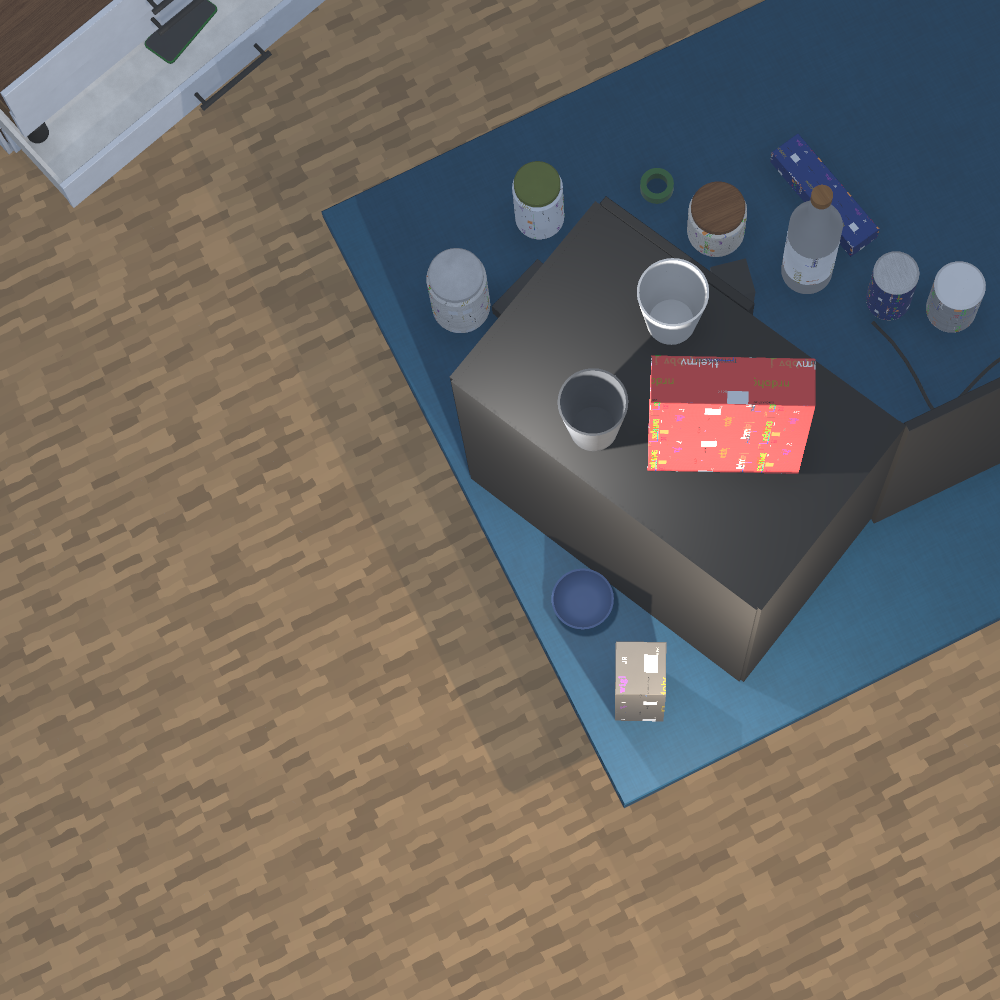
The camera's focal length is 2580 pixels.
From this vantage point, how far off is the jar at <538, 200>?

375cm.

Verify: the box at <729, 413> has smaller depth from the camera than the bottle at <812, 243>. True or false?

True.

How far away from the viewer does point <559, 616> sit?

370cm.

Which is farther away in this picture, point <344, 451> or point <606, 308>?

Point <344, 451>.

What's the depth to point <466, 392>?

333cm.

